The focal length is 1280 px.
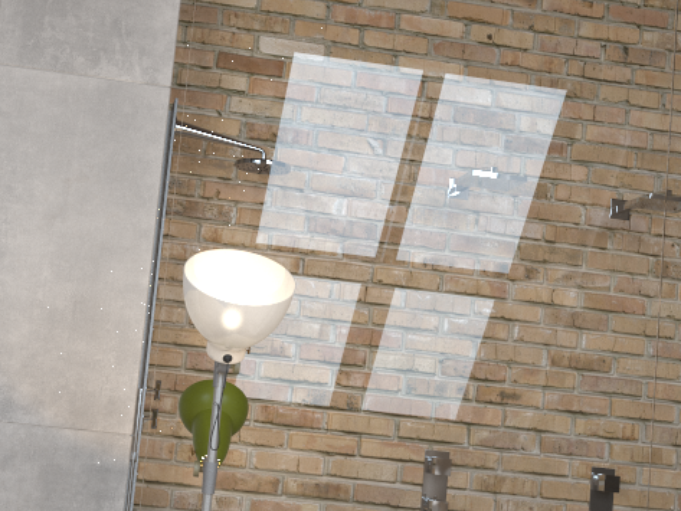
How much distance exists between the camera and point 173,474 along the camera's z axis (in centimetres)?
337

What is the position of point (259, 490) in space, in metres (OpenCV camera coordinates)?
(-0.22, 0.63, 3.41)

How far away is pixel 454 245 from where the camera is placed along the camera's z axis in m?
3.61

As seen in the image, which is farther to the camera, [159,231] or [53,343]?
[159,231]

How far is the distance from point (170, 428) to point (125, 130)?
3.74 feet

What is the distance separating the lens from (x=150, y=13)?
163 inches

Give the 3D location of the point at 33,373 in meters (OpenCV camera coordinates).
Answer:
(-0.96, 0.37, 3.93)

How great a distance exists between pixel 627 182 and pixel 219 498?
1473 mm

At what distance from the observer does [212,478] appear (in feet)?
9.92

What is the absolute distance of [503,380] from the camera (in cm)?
360

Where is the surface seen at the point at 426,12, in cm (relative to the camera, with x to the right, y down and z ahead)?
(24, -69, 368)

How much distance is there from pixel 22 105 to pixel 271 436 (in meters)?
1.40

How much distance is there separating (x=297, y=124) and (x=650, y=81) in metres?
1.05

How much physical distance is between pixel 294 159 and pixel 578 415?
1.07 m

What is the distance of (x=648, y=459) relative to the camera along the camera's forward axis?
367 centimetres

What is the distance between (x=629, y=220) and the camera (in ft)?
12.3

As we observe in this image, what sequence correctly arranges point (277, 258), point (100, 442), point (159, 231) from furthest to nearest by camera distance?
point (159, 231) → point (100, 442) → point (277, 258)

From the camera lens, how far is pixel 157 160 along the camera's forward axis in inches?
161

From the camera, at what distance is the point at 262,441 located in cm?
343

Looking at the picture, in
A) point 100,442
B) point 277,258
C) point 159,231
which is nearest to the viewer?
point 277,258

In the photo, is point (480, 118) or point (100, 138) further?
point (100, 138)

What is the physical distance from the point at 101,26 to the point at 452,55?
3.89 ft

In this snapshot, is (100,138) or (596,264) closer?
(596,264)
